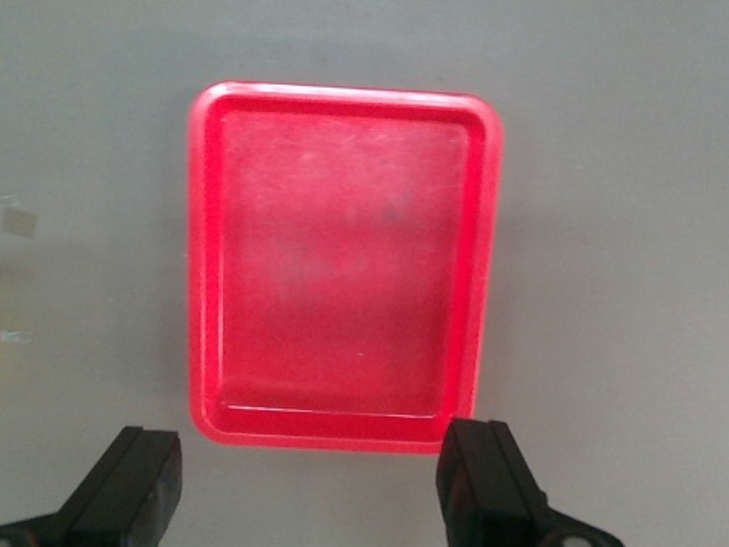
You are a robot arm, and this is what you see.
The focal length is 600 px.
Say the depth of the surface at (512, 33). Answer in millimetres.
Roughly 504mm
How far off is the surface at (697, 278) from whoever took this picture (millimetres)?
Roughly 564mm
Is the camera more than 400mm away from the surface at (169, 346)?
Yes
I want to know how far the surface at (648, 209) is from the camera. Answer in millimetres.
Roughly 546mm
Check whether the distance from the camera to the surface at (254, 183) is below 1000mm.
Yes
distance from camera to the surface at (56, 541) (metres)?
Roughly 0.15m
